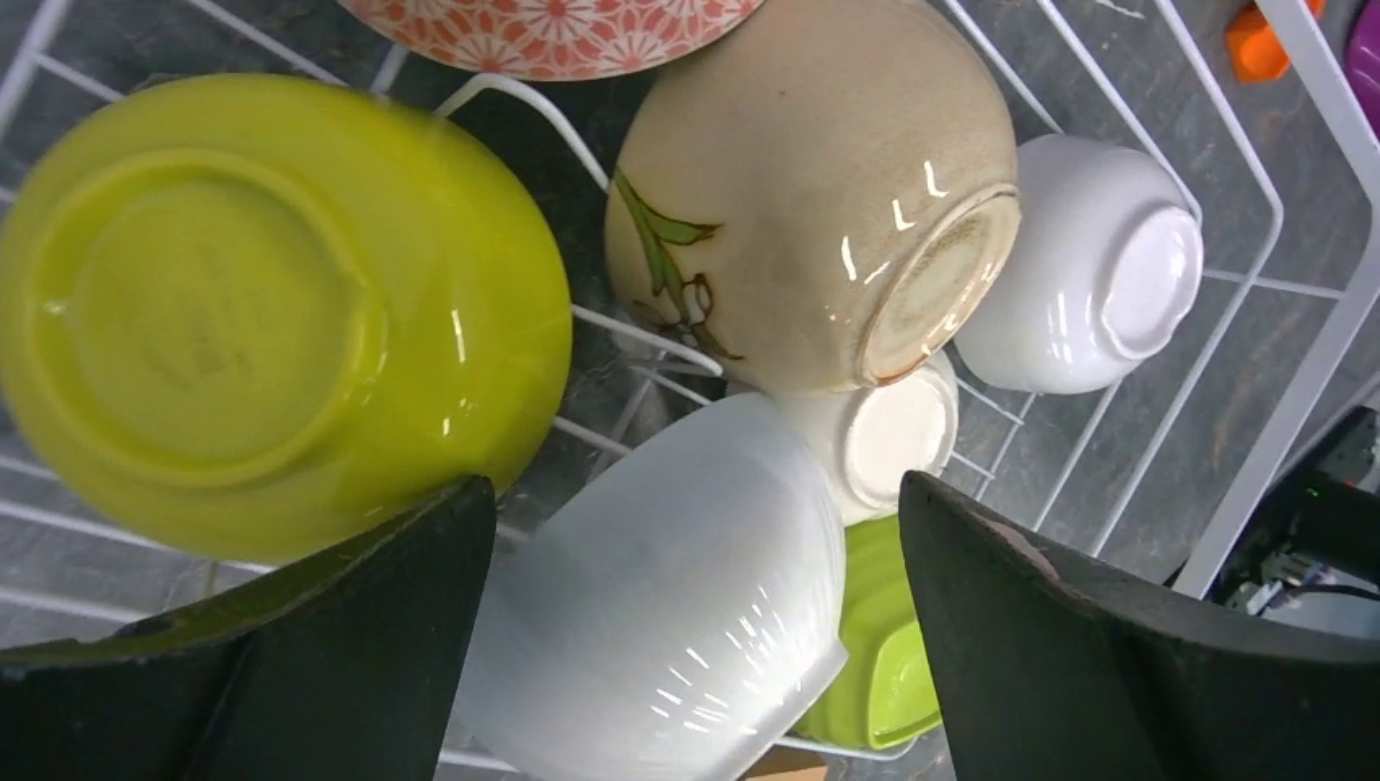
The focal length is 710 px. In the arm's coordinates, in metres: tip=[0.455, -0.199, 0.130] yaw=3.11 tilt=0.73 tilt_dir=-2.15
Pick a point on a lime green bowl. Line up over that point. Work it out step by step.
Lime green bowl: pixel (285, 296)
Where the gripper would land: (680, 470)
Offset right in the image ~ -0.070 m
Offset up in the image ~ 0.043 m
Image right, in the arm's axes = (cos(yaw), sin(yaw)) = (cos(3.11), sin(3.11)) = (-1.000, 0.032)
Image up, in the arm's axes = (-sin(yaw), cos(yaw)) = (-0.032, -1.000)
Move = offset right * image right + offset up * image up = -0.070 * (-1.000, 0.032) + 0.043 * (-0.032, -1.000) = (0.069, -0.045) m
New position = tip + move = (0.455, -0.199) + (0.069, -0.045) = (0.524, -0.244) m
Length of the move = sqrt(0.069**2 + (-0.045)**2) = 0.082 m
Lined up before moving (within 0.02 m)? 0.082 >= 0.02, so no
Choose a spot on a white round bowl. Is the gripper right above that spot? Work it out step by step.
White round bowl: pixel (879, 431)
Where the gripper would land: (680, 470)
Offset right in the image ~ 0.093 m
Offset up in the image ~ -0.020 m, ignoring height (the point only appears above the landing spot because of the viewpoint)
Image right, in the arm's axes = (cos(yaw), sin(yaw)) = (cos(3.11), sin(3.11)) = (-1.000, 0.032)
Image up, in the arm's axes = (-sin(yaw), cos(yaw)) = (-0.032, -1.000)
Move = offset right * image right + offset up * image up = 0.093 * (-1.000, 0.032) + (-0.020) * (-0.032, -1.000) = (-0.092, 0.023) m
New position = tip + move = (0.455, -0.199) + (-0.092, 0.023) = (0.363, -0.176) m
Length of the move = sqrt((-0.092)**2 + 0.023**2) = 0.095 m
Lined up (within 0.02 m)? 0.095 >= 0.02, so no
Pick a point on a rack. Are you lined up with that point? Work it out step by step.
Rack: pixel (36, 505)
Where the gripper would land: (680, 470)
Offset right in the image ~ -0.149 m
Offset up in the image ~ -0.023 m
Image right, in the arm's axes = (cos(yaw), sin(yaw)) = (cos(3.11), sin(3.11)) = (-1.000, 0.032)
Image up, in the arm's axes = (-sin(yaw), cos(yaw)) = (-0.032, -1.000)
Move = offset right * image right + offset up * image up = -0.149 * (-1.000, 0.032) + (-0.023) * (-0.032, -1.000) = (0.150, 0.018) m
New position = tip + move = (0.455, -0.199) + (0.150, 0.018) = (0.605, -0.181) m
Length of the move = sqrt(0.150**2 + 0.018**2) = 0.151 m
Lined up (within 0.02 m)? 0.151 >= 0.02, so no
